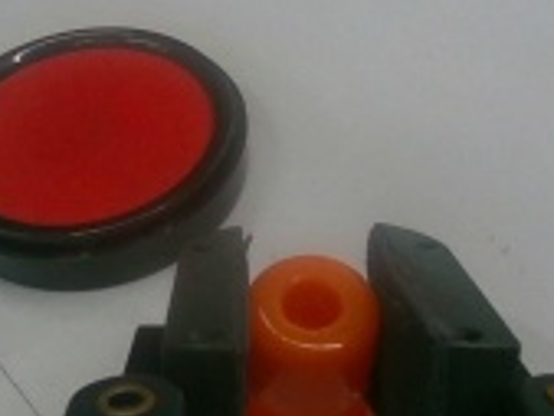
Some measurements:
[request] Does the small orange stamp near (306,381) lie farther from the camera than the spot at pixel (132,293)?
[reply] no
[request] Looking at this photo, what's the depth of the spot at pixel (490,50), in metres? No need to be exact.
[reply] Somewhere near 0.18 metres.
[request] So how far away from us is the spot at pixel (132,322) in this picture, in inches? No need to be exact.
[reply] Maybe 5 inches.
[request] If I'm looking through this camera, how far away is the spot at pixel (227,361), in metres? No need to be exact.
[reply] Roughly 0.07 metres from the viewpoint.
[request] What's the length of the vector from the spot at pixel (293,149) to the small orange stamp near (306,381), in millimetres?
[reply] approx 86 millimetres
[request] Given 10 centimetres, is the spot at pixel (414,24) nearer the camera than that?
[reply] no
